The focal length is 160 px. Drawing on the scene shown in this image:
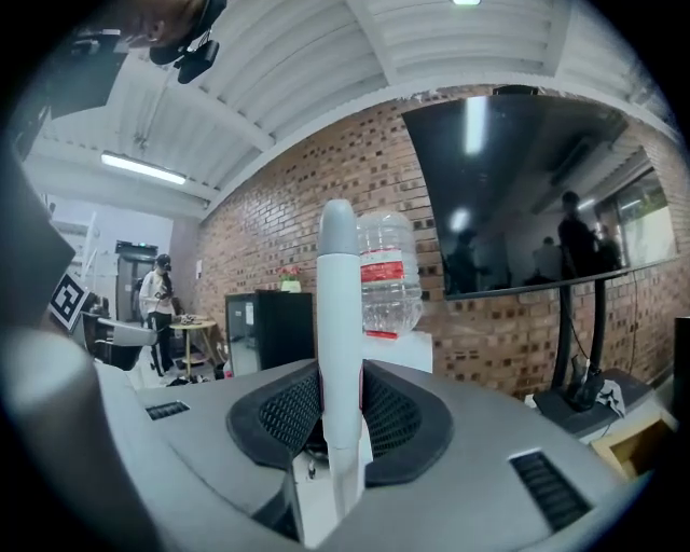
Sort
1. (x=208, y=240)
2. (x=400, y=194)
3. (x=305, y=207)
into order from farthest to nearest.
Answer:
(x=208, y=240), (x=305, y=207), (x=400, y=194)

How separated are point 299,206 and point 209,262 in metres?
1.964

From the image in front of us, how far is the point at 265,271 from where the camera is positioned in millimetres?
1395

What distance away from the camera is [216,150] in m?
1.588

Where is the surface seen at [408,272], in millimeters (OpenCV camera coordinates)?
(208, -14, 527)

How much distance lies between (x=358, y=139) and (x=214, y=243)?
2.412 metres

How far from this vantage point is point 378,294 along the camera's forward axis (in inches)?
20.79

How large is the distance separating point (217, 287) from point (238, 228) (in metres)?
0.898

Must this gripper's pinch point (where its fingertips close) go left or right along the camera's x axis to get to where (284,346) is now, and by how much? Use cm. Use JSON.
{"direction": "left", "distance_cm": 33.4}

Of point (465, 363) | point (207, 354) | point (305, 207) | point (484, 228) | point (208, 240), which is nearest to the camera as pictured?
point (484, 228)

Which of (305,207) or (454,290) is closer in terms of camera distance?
(454,290)

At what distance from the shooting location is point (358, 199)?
101.3cm

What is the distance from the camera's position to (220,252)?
6.293 ft

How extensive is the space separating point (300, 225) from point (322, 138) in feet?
2.839

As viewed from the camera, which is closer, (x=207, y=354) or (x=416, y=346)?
(x=416, y=346)

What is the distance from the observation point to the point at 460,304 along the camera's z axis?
71.8 centimetres

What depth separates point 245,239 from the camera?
1.609 m

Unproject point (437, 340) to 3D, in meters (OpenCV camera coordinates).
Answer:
(0.474, 0.332, 0.756)

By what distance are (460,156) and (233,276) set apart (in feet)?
7.073

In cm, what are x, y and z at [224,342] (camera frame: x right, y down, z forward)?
(-156.9, 85.5, 175.6)

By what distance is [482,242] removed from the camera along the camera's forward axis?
0.375 meters

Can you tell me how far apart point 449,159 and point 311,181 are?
3.597 feet

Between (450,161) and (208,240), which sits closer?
(450,161)

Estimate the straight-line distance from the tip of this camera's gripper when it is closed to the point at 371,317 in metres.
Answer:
0.462

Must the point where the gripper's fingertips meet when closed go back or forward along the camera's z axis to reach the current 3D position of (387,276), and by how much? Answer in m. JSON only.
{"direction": "forward", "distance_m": 0.410}

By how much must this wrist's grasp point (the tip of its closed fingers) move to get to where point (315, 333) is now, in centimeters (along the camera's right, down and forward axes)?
(-20.4, 34.4, 98.1)

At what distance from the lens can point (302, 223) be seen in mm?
1225
